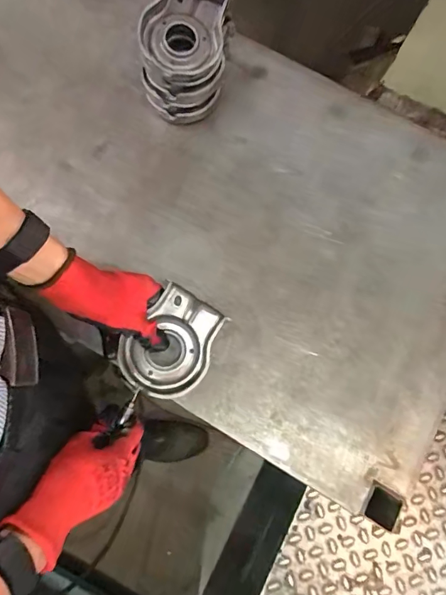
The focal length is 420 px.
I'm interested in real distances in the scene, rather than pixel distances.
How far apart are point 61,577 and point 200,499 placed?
37.5cm

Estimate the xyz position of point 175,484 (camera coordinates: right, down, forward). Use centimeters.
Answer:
(-13.3, 51.5, 121.0)

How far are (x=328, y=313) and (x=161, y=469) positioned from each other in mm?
876

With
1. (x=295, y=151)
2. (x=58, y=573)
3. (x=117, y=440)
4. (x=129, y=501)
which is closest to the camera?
(x=117, y=440)

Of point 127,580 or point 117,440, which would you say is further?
point 127,580

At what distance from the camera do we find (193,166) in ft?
1.914

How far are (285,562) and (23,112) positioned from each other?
0.940m

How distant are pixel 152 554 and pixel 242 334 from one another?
91.4 centimetres

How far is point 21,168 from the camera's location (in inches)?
22.33

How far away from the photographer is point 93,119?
600 millimetres

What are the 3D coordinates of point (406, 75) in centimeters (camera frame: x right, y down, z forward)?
(28.6, -34.8, 64.6)

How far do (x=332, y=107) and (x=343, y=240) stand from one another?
0.682ft

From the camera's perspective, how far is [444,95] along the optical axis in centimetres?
64.2

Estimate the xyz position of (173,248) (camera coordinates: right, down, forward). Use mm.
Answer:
(-65, -66, 548)

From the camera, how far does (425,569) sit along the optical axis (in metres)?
0.885

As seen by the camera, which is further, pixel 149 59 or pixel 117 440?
pixel 149 59

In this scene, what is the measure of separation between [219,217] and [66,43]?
374mm

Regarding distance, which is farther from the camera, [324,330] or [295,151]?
[295,151]

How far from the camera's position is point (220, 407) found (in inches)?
19.84

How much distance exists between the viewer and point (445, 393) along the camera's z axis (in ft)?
1.703

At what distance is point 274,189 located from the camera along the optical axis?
0.579 m

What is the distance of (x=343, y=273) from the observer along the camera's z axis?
21.77 inches

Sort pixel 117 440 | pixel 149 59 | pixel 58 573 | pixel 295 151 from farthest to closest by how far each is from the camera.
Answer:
pixel 58 573 → pixel 295 151 → pixel 149 59 → pixel 117 440
